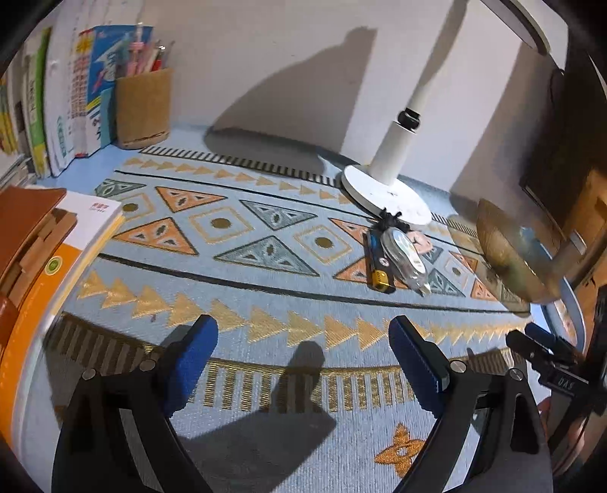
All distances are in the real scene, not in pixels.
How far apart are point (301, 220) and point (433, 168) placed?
1.139 ft

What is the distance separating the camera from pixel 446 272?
26.0 centimetres

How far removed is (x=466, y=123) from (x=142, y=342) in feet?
1.873

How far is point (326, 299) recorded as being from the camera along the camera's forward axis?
17.9cm

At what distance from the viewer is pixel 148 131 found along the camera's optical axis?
0.260m

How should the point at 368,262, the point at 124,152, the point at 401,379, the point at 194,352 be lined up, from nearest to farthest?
the point at 194,352 < the point at 401,379 < the point at 368,262 < the point at 124,152

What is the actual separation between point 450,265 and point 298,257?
222 mm

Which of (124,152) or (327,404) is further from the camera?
(124,152)

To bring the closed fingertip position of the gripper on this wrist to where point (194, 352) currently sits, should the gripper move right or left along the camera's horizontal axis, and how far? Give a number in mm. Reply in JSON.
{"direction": "left", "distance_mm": 43}

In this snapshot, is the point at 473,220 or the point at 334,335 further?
the point at 473,220

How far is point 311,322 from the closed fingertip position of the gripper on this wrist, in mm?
34

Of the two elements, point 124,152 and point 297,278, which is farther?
point 124,152

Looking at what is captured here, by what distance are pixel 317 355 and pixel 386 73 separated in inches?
16.25

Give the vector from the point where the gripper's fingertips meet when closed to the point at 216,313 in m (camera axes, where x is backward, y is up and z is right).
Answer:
(-0.013, -0.005, -0.056)

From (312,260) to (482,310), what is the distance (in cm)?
23.7

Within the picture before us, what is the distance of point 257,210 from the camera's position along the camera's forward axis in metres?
0.233

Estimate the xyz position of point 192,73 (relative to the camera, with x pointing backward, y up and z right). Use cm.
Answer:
(-27.1, 30.1, -18.0)

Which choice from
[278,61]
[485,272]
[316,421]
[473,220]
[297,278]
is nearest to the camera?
[316,421]

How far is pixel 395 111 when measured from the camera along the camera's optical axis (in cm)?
33.0

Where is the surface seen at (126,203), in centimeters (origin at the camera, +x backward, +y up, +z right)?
(-18.5, 5.1, -17.6)

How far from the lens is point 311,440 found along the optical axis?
10.1 cm

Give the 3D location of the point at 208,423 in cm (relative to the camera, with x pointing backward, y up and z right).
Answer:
(-9.4, -9.1, -5.0)

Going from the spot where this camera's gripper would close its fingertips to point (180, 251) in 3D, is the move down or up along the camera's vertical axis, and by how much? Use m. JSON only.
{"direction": "up", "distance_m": 0.037}

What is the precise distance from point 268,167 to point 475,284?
34.3cm

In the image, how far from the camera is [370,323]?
0.567ft

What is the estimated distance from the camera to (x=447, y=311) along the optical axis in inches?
8.18

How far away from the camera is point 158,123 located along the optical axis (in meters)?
0.265
